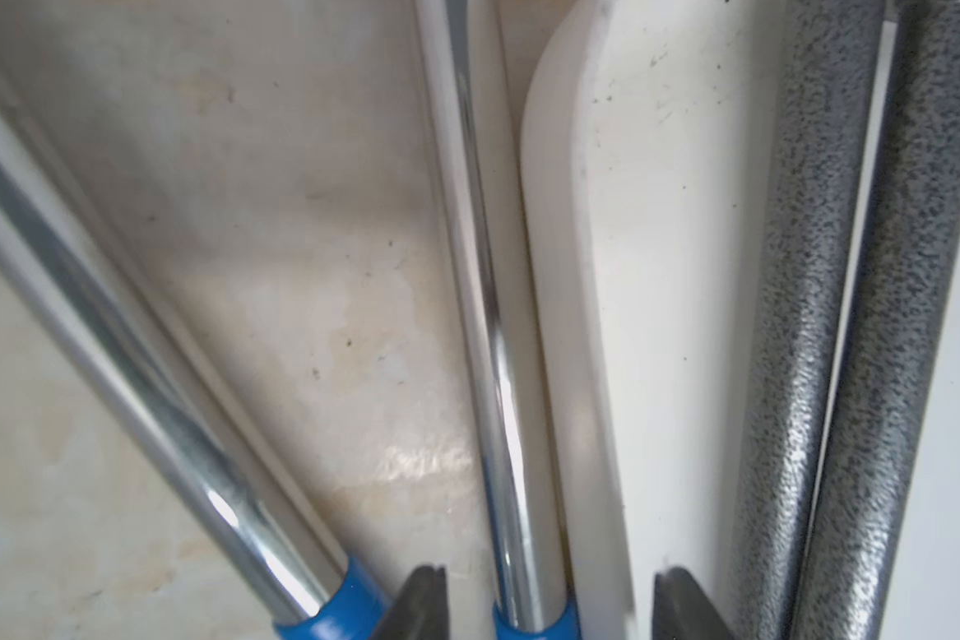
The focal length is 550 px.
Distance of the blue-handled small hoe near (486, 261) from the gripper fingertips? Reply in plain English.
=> Estimated at 6.4cm.
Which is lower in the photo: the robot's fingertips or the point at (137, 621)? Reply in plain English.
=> In the photo, the point at (137, 621) appears lower than the robot's fingertips.
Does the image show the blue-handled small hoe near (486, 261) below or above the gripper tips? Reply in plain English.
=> The blue-handled small hoe near (486, 261) appears above the gripper tips in the image.
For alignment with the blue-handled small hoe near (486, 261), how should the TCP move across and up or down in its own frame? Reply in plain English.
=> The gripper should go 1.0cm left and 2.6cm up.
